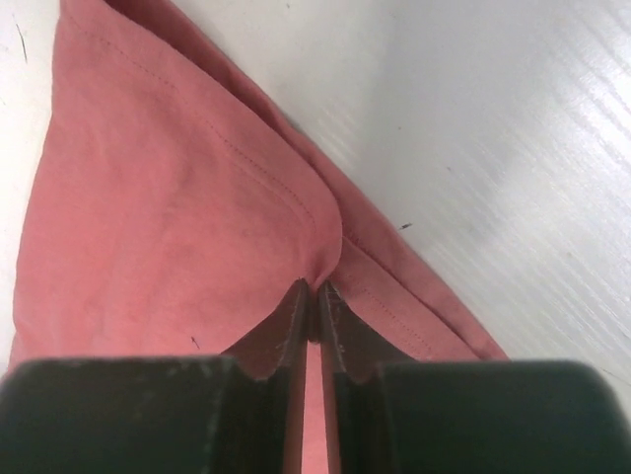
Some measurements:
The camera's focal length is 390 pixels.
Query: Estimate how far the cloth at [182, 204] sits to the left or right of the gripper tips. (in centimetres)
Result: Left 5.5 cm
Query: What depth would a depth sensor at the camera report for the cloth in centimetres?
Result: About 16.4 cm
